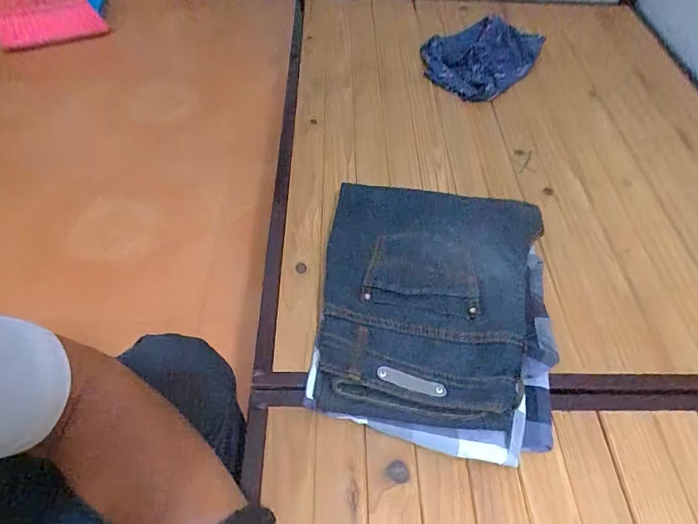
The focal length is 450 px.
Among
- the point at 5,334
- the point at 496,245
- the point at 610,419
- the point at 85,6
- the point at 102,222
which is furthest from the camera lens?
the point at 85,6

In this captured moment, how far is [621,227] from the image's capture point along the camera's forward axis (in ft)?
2.109

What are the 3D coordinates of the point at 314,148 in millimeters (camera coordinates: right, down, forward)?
(-62, -206, 823)

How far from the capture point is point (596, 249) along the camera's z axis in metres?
0.617

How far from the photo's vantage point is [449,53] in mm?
852

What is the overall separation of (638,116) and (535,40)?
26.0 centimetres

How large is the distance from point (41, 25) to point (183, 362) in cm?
162.9

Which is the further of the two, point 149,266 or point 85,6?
point 85,6

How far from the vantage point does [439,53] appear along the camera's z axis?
2.871 feet

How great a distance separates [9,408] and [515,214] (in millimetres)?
569

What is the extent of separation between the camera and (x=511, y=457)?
1.433 ft

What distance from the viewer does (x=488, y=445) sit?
441 mm

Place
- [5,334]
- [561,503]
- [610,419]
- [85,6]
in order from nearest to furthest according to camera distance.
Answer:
[5,334]
[561,503]
[610,419]
[85,6]

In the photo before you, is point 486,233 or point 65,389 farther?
point 486,233

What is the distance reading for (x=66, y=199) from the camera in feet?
4.218

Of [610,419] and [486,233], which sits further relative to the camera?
[486,233]

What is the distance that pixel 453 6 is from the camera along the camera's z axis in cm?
107.0

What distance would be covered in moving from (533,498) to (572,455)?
0.063m

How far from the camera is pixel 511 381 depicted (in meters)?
0.453

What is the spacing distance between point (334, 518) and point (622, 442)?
306mm

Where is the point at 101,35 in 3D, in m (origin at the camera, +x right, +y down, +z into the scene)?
(-0.801, -0.734, 1.471)

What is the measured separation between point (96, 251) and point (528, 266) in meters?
1.105

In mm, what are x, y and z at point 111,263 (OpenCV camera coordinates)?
(-619, 5, 1186)
